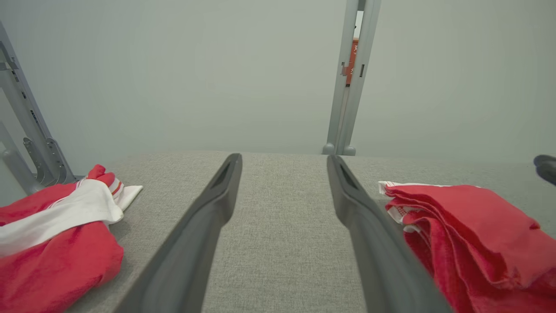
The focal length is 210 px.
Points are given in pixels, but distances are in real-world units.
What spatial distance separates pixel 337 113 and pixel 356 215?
63.0 cm

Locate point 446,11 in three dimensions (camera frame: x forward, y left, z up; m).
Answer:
(0.515, -0.427, 0.349)

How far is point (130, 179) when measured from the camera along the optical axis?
32.9 centimetres

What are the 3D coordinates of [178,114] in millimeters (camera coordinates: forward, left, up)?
(678, 319, 112)

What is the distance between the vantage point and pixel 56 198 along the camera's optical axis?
0.848ft

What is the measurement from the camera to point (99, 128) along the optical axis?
703mm

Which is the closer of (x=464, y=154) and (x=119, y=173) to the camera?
(x=119, y=173)

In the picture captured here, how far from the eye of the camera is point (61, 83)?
628mm

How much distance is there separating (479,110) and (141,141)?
1106mm

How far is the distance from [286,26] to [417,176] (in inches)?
18.61

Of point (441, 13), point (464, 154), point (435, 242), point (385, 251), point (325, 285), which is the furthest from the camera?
point (464, 154)

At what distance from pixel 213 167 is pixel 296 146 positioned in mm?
408

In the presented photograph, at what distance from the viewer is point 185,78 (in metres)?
0.624

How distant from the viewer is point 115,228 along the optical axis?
24.2 cm

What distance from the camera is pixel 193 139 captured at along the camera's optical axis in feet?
2.364

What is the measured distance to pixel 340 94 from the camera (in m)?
0.642

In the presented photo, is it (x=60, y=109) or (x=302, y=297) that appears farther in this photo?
(x=60, y=109)
